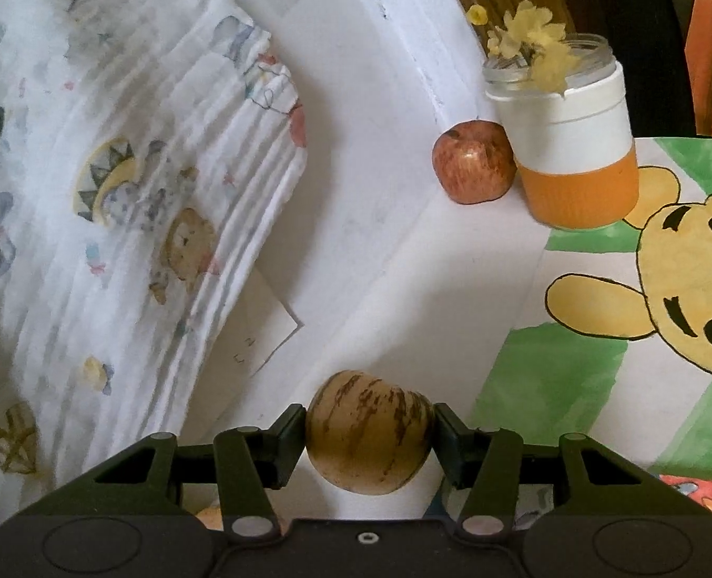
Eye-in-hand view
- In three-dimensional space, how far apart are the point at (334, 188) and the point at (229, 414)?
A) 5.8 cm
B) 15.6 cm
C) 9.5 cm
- B) 15.6 cm
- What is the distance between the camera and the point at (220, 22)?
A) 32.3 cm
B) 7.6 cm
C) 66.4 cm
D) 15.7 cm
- D) 15.7 cm
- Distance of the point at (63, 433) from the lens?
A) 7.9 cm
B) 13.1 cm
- B) 13.1 cm
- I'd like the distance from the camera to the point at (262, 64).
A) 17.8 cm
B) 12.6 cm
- A) 17.8 cm
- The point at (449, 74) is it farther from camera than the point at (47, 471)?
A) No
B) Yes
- B) Yes
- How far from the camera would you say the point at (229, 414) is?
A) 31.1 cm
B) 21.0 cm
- B) 21.0 cm
